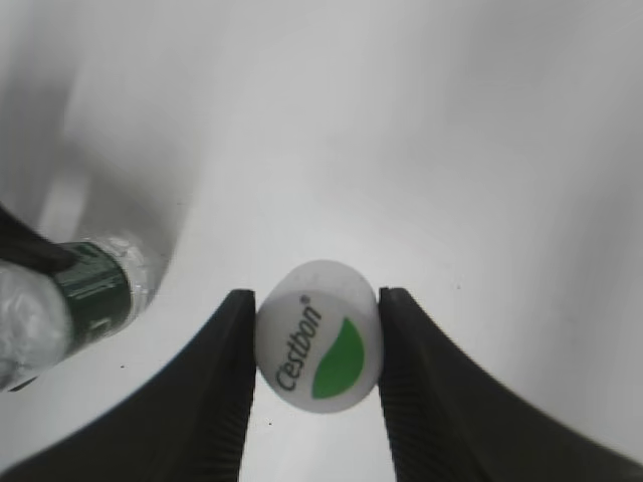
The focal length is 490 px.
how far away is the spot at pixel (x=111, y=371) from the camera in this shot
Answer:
31 centimetres
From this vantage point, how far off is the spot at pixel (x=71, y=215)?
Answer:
31 centimetres
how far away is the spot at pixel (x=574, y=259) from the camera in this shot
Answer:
25 centimetres
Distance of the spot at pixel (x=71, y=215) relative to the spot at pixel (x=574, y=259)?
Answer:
29 centimetres
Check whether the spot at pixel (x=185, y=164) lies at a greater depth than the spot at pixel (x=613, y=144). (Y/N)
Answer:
Y
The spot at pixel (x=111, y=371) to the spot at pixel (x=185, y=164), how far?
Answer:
14 centimetres
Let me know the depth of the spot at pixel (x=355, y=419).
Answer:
28 centimetres
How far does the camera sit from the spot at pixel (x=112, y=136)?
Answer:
30 centimetres
